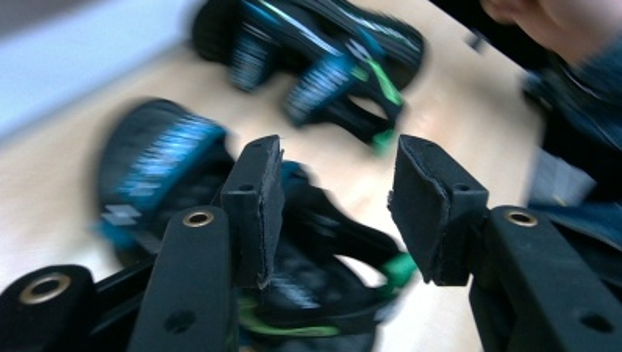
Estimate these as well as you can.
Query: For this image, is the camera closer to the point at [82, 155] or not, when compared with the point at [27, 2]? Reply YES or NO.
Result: YES.
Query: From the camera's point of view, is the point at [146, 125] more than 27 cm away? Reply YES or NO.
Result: NO.
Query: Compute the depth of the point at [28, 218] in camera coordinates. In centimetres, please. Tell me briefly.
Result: Approximately 18.0 cm.
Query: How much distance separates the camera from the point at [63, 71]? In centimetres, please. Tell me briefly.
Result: Somewhere near 21.9 cm.
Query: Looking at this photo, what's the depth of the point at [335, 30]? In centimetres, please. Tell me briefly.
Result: Approximately 23.3 cm.
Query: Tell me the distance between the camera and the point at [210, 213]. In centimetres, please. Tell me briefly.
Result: Estimated at 7.8 cm.
